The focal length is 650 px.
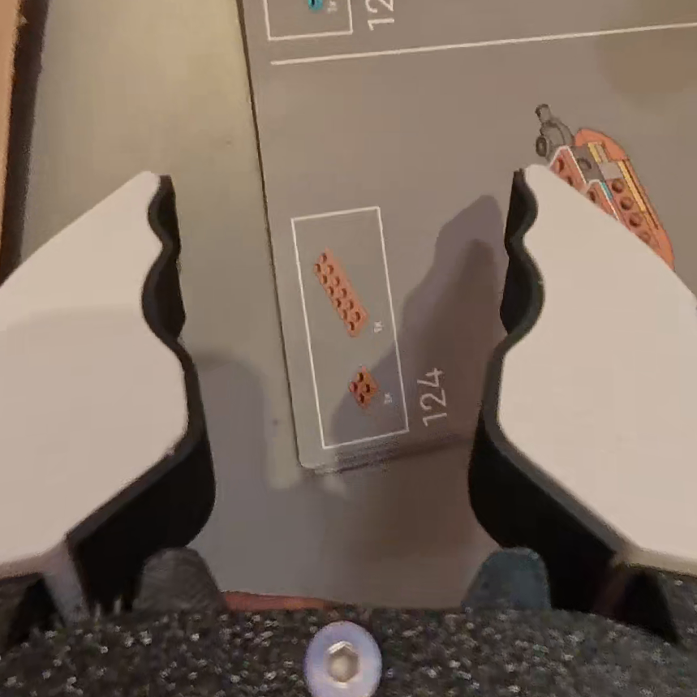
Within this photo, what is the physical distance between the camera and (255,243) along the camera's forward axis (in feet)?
0.492

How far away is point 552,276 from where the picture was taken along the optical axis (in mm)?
95

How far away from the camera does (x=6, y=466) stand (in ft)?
0.238

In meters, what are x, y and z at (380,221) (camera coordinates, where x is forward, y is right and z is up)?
(0.153, 0.007, 0.032)

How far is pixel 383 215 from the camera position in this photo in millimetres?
152

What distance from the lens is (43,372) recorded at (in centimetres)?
8.2

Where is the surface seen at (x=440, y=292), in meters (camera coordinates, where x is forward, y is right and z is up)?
(0.160, 0.022, 0.016)

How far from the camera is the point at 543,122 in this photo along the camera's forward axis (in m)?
0.155

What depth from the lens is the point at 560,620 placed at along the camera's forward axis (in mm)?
58

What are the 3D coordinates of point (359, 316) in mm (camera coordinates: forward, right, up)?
(157, 3, 10)

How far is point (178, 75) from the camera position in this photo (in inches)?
5.42

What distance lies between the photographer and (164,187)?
0.370 ft
